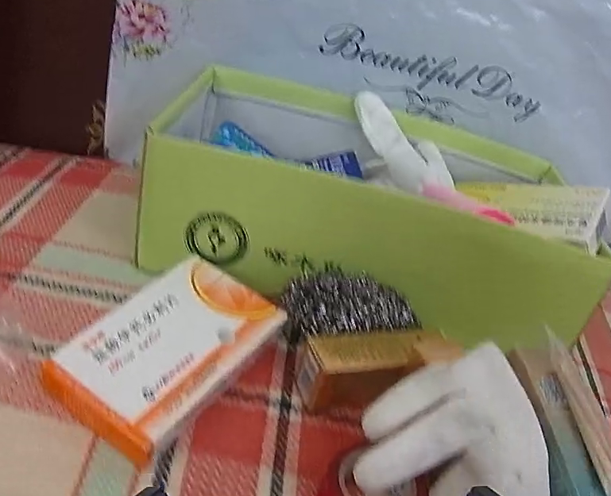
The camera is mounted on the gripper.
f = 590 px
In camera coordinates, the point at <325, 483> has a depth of 23.8 cm.
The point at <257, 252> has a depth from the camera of 33.1 cm.
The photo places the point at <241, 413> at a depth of 27.5 cm.
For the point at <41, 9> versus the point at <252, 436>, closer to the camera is the point at <252, 436>.
